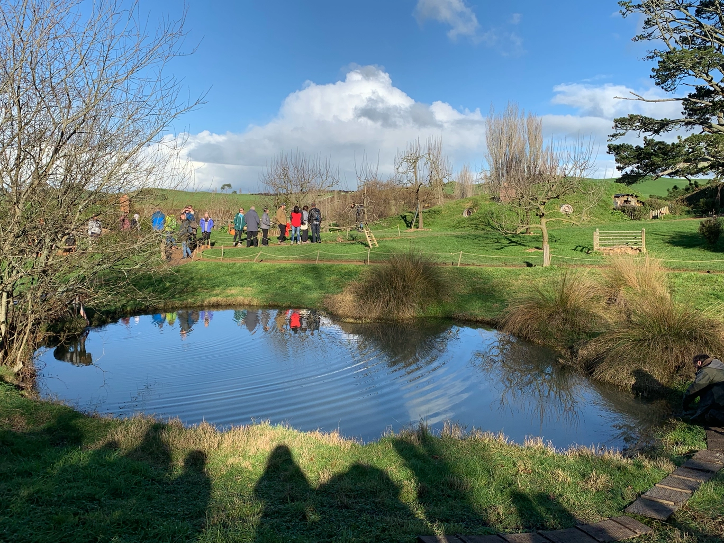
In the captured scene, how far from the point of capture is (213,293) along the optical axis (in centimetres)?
1839

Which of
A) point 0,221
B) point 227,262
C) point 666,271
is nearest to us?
point 0,221

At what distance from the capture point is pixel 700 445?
21.1 feet

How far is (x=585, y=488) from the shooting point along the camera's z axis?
517 centimetres

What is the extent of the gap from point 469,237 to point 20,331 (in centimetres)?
2521

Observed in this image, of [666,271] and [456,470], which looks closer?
[456,470]

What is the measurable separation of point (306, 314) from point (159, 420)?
9.25m

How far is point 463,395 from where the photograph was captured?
941 cm

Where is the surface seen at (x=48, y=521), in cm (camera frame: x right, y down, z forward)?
(-214, 171, 383)

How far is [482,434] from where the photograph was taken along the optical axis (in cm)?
685

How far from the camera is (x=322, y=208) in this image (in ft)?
144

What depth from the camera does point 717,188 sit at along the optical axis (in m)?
35.7

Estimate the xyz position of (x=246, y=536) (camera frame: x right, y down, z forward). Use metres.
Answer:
(-0.81, 1.86, 3.93)

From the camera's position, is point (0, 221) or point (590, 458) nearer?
point (590, 458)

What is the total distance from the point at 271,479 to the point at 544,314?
8929 millimetres

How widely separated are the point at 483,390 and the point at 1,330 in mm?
7792

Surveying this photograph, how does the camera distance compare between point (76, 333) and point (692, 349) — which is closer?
point (692, 349)

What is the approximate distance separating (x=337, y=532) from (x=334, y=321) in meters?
11.3

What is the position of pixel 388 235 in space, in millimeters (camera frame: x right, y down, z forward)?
(1540, -2058, 32344)

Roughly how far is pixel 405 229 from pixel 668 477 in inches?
1335

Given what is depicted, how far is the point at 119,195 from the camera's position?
8688mm

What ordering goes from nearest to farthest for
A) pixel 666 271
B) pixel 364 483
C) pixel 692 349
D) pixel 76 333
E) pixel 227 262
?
pixel 364 483 → pixel 692 349 → pixel 76 333 → pixel 666 271 → pixel 227 262

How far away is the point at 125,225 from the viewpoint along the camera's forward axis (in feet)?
35.3
